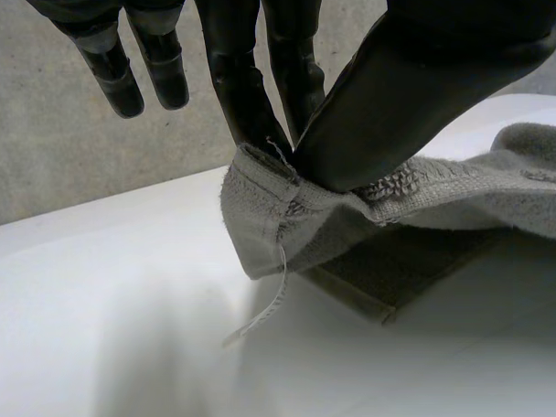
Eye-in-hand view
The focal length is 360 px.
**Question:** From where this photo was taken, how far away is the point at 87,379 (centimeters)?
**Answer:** 25.2 centimeters.

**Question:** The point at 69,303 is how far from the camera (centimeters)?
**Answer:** 34.5 centimeters.

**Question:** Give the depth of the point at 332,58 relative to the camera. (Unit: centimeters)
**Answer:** 70.5 centimeters.

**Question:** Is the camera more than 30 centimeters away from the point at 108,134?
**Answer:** Yes.

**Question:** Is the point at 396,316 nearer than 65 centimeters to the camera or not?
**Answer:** Yes.

